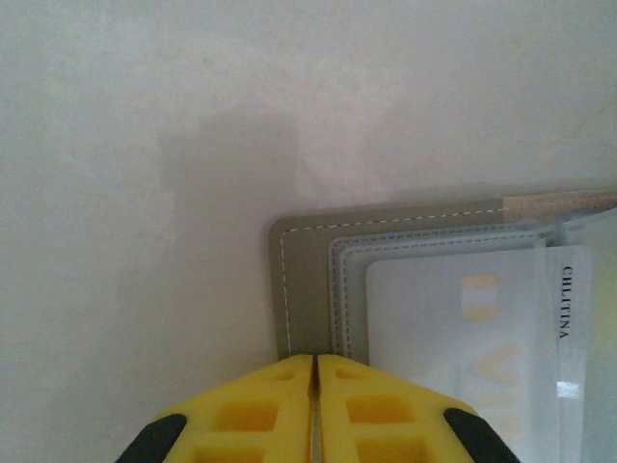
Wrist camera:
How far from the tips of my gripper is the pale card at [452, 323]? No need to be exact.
The pale card at [452, 323] is located 4 centimeters from the end effector's fingertips.

